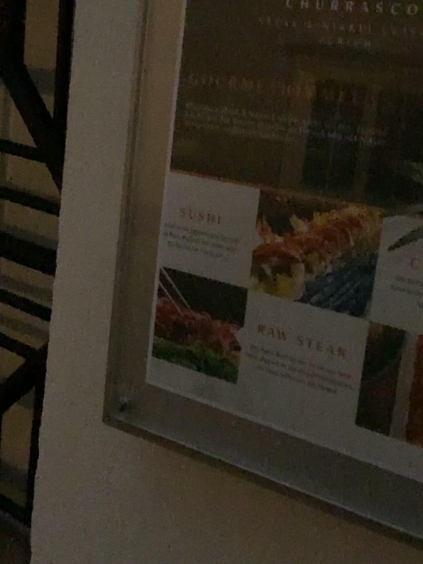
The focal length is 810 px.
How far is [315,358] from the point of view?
2.06 ft

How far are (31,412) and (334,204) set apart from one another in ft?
3.93

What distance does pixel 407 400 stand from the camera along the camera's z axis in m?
0.59

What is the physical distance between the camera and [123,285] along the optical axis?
74cm

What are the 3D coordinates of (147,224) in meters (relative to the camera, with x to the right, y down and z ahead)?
(-0.06, -0.05, 0.70)

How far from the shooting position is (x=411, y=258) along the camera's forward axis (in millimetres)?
576

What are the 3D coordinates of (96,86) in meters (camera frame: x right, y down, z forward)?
(-0.11, -0.18, 0.76)

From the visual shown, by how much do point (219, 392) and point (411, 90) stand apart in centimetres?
29

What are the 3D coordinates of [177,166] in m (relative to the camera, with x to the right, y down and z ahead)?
(-0.03, -0.10, 0.67)

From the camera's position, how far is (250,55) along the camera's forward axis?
2.04 ft

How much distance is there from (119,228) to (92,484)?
26 cm

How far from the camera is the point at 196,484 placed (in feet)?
2.54

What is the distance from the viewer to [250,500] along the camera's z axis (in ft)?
2.45

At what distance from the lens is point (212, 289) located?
674 mm

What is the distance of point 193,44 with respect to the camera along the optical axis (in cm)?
65
